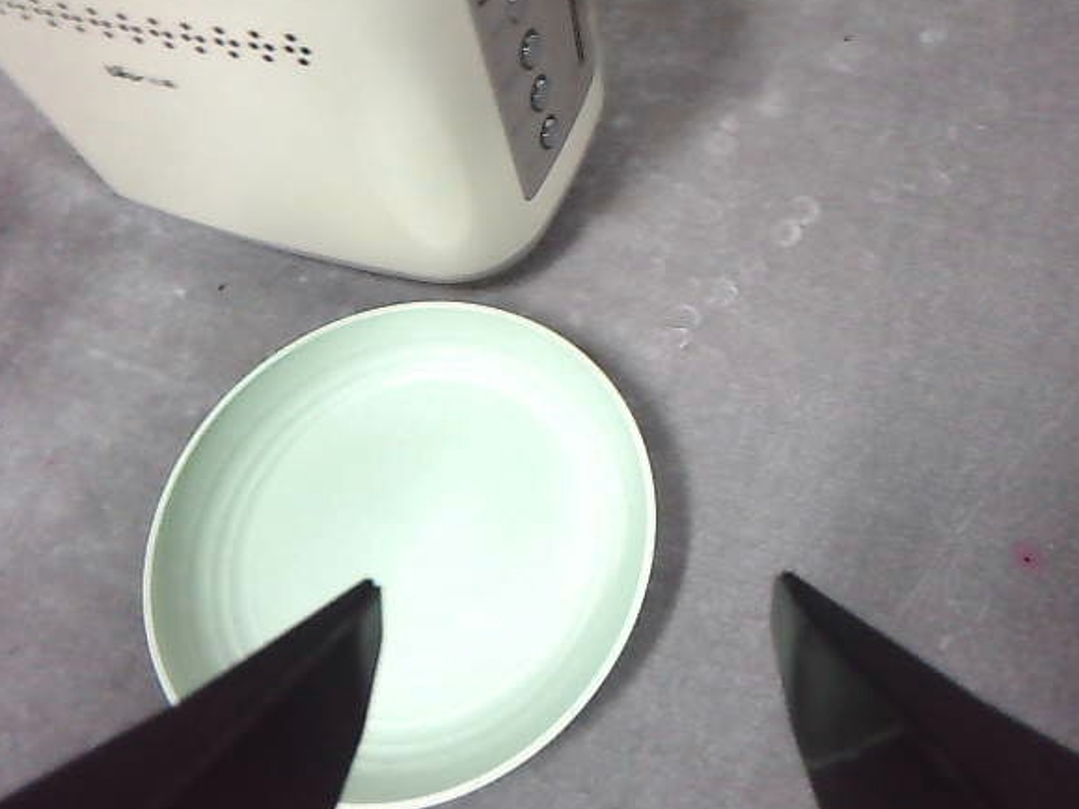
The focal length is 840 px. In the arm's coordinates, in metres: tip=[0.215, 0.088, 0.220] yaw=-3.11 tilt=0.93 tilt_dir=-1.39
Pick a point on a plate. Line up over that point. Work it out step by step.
Plate: at (431, 450)
Spot straight below the gripper: (683, 781)
Offset right in the picture ≈ -0.100 m
Offset up in the picture ≈ 0.129 m
Picture right, in the arm's axes = (cos(yaw), sin(yaw)) = (cos(-3.11), sin(-3.11)) = (-1.000, -0.032)
Picture up, in the arm's axes = (-sin(yaw), cos(yaw)) = (0.032, -1.000)
Move = offset right × picture right + offset up × picture up = -0.100 × (-1.000, -0.032) + 0.129 × (0.032, -1.000) = (0.104, -0.126) m
Target = tip + move = (0.215, 0.088) + (0.104, -0.126) = (0.319, -0.038) m
Length of the move = √(0.104² + (-0.126)²) = 0.163 m
Lined up to begin with (within 0.02 m)? 0.163 ≥ 0.02, so no
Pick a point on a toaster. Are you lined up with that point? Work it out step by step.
Toaster: at (381, 114)
Spot straight below the gripper: (683, 781)
Offset right in the picture ≈ -0.083 m
Offset up in the picture ≈ 0.195 m
Picture right, in the arm's axes = (cos(yaw), sin(yaw)) = (cos(-3.11), sin(-3.11)) = (-1.000, -0.032)
Picture up, in the arm's axes = (-sin(yaw), cos(yaw)) = (0.032, -1.000)
Move = offset right × picture right + offset up × picture up = -0.083 × (-1.000, -0.032) + 0.195 × (0.032, -1.000) = (0.089, -0.192) m
Target = tip + move = (0.215, 0.088) + (0.089, -0.192) = (0.304, -0.104) m
Length of the move = √(0.089² + (-0.192)²) = 0.212 m
Lined up (within 0.02 m)? 0.212 ≥ 0.02, so no
